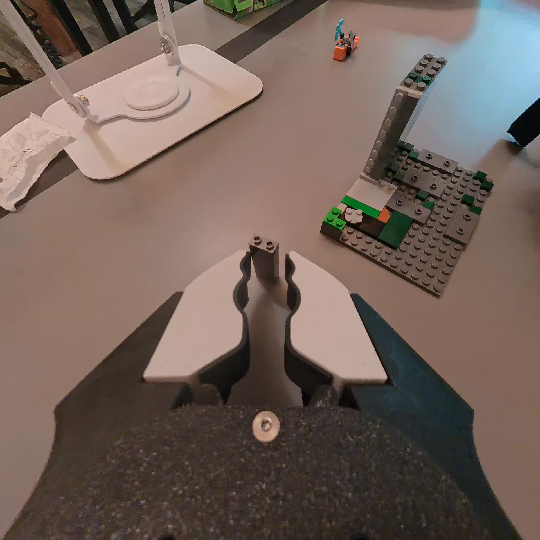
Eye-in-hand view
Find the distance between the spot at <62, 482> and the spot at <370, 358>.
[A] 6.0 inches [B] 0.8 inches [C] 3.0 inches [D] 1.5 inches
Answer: [C]
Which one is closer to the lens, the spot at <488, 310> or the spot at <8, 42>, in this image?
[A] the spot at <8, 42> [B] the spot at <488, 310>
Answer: [B]
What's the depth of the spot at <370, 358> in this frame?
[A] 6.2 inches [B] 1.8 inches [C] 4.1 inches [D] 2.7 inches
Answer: [D]
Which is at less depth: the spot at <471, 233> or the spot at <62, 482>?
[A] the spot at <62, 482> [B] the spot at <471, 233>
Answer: [A]
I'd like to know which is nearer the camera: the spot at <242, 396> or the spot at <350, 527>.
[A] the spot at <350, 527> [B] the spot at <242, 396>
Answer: [A]
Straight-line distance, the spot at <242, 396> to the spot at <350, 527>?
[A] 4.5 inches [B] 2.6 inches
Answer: [A]
